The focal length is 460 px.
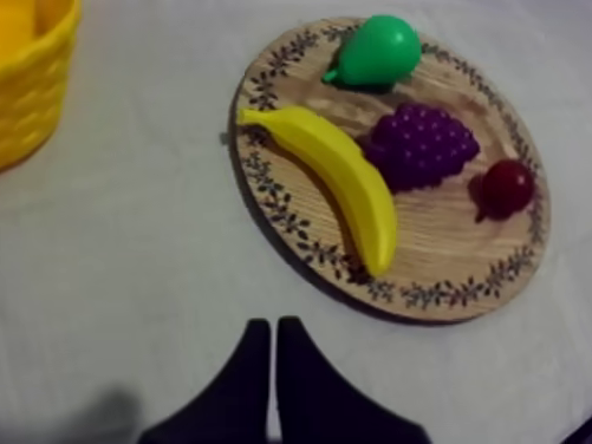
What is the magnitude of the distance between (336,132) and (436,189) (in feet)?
0.38

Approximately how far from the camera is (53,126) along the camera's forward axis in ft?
1.03

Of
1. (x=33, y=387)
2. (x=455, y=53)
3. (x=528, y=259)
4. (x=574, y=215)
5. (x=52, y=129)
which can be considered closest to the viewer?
(x=33, y=387)

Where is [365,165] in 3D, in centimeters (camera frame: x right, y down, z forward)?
(5.2, -4.2, 34.0)

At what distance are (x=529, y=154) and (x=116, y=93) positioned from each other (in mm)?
417

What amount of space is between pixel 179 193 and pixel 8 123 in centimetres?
13.8

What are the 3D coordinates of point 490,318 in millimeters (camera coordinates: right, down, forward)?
(169, 82, 364)

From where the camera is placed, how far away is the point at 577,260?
1.380 feet

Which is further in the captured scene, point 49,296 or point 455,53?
point 455,53

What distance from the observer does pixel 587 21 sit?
68.6cm

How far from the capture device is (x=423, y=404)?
0.32m

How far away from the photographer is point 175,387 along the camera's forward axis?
0.919ft

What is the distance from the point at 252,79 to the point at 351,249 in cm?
17.0

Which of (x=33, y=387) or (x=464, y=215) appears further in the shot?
(x=464, y=215)

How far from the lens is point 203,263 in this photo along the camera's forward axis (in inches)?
12.58

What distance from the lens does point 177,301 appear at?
0.996 ft

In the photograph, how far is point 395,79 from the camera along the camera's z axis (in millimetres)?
410

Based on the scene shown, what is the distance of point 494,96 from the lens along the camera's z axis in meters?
0.47

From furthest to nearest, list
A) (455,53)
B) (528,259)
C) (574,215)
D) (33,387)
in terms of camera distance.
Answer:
(455,53) > (574,215) > (528,259) > (33,387)

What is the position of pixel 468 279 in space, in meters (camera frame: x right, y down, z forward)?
(0.144, 0.047, 0.360)

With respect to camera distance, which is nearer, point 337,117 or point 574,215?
point 337,117

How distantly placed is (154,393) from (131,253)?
100 millimetres

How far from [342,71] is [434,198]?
14.4 centimetres
